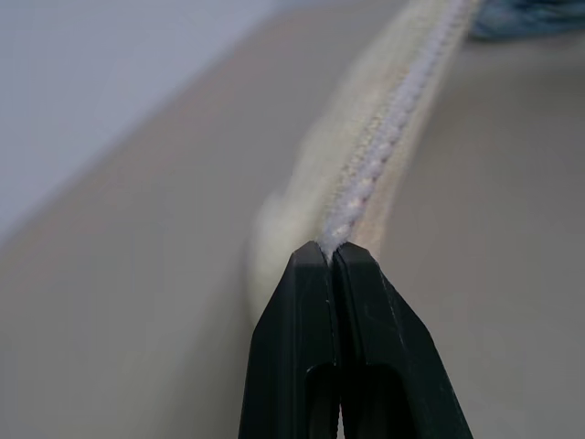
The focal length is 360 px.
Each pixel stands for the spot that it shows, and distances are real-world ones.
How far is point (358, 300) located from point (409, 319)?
1.0 cm

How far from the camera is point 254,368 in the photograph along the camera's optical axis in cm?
5.9

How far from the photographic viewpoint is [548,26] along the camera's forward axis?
0.391 metres

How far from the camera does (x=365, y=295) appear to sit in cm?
6.9

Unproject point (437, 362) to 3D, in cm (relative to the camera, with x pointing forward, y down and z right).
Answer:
(6.0, 2.4, 2.4)

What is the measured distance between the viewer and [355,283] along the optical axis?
0.071m

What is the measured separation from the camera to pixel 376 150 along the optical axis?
0.329 ft

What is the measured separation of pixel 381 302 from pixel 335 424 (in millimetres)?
23

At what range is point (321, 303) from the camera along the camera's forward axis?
2.64 inches

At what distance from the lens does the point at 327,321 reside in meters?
0.064

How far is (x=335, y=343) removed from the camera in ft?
0.200

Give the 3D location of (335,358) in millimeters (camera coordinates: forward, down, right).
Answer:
(59, 23, 7)

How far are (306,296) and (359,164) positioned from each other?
0.045m

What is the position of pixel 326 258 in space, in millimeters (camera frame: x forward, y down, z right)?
(87, 9, 8)

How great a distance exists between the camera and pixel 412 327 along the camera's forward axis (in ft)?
0.213
